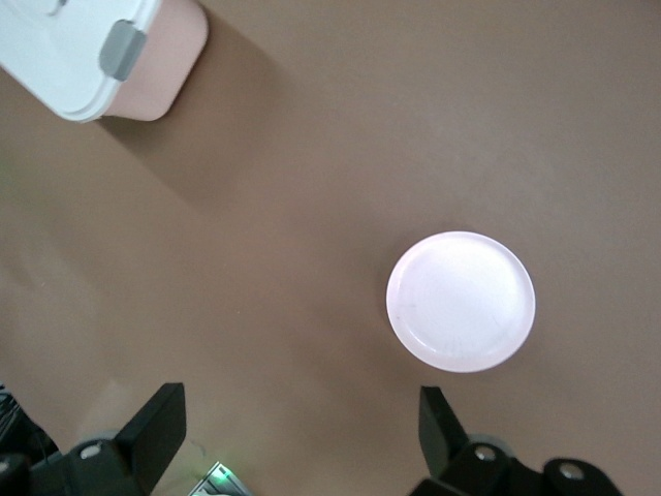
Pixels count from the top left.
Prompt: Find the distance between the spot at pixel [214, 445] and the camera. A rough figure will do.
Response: Its depth is about 670mm.

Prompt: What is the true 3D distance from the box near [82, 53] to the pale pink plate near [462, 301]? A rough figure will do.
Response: Looks like 570mm.

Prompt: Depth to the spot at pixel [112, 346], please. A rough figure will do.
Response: I'd say 720mm.

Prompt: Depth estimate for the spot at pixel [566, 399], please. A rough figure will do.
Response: Roughly 501mm from the viewpoint.

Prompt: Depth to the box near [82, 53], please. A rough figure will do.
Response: 484mm or so.

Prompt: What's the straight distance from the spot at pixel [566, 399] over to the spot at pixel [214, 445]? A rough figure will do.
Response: Roughly 543mm.

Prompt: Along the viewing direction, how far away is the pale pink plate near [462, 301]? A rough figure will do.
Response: 528mm from the camera.

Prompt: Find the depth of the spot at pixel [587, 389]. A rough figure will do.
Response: Depth: 493mm.

